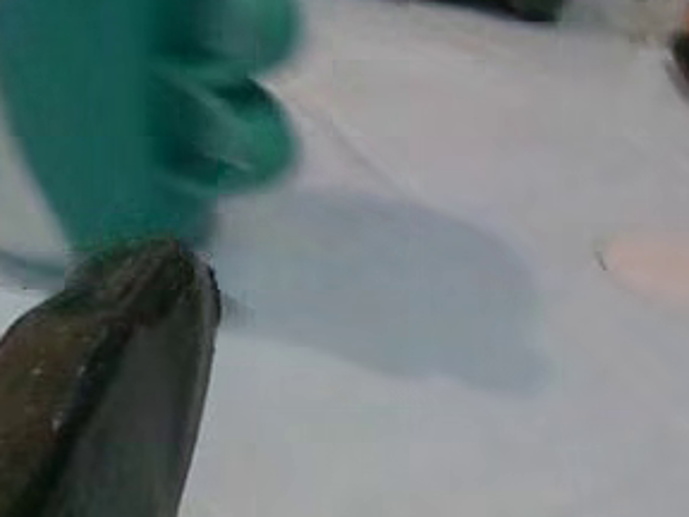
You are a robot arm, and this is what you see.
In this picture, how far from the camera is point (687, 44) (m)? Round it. Point (687, 44) sits about 0.43 meters away.
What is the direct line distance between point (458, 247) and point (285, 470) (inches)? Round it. 4 inches
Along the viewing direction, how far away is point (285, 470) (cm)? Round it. It's about 19 centimeters away.
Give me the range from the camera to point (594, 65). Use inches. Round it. Approximately 17 inches.
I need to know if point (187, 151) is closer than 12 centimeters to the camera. no
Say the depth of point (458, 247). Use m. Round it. Roughly 0.27 meters from the viewpoint.
